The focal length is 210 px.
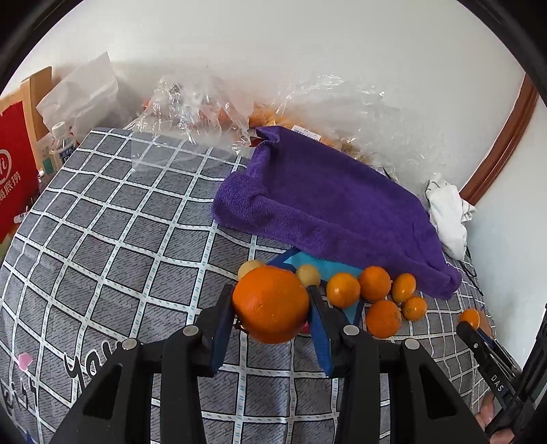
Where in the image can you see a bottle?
(62,145)

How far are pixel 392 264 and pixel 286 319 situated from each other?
0.192 meters

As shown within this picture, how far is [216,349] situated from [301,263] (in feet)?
0.495

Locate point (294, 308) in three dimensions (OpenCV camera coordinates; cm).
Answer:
(1.1, 3.3, 9.3)

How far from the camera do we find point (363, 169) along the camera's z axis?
348 millimetres

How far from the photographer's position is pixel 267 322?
89 millimetres

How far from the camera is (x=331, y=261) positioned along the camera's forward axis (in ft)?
0.733

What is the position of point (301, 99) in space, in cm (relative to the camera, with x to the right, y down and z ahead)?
(6.1, -27.5, 35.0)

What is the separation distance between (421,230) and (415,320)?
186 mm

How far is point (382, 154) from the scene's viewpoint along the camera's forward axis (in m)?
0.385

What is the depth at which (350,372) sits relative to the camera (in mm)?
54

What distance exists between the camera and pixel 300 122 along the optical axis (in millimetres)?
367

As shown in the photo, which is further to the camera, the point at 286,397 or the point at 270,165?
the point at 270,165

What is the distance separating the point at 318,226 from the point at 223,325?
14.6cm

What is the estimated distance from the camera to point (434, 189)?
44.2 centimetres

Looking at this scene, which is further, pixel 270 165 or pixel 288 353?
pixel 270 165

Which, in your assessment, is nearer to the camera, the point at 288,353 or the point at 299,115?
the point at 288,353

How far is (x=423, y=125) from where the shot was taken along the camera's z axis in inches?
15.06
